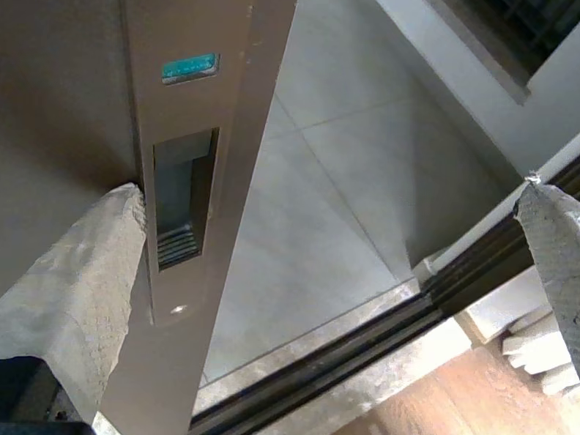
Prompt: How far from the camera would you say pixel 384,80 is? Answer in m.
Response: 1.705 m

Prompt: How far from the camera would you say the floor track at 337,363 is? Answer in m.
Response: 1.188 m

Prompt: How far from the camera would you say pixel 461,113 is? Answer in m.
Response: 1.681 m

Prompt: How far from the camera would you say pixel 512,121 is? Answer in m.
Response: 1.521 m

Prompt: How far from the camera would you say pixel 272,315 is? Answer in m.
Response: 1.234 m

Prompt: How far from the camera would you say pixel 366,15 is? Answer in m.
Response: 1.842 m

